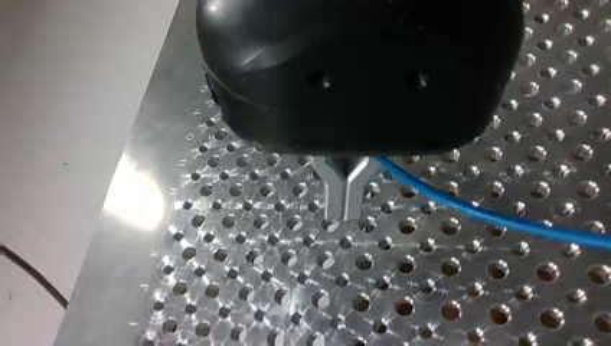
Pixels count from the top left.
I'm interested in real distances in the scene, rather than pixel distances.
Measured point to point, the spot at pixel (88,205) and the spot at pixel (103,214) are 1.10 m apart.
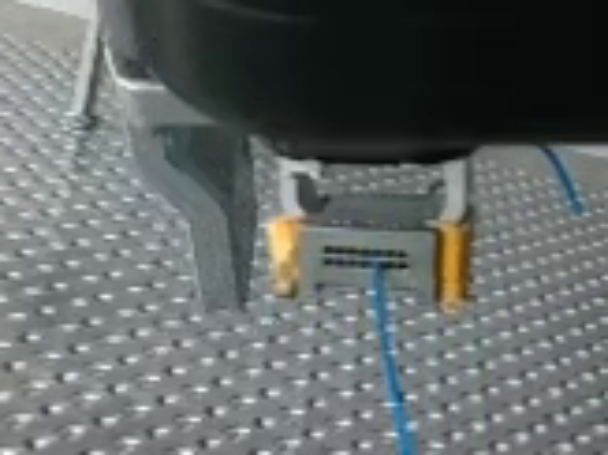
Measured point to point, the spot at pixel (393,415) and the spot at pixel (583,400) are 0.10 m apart.
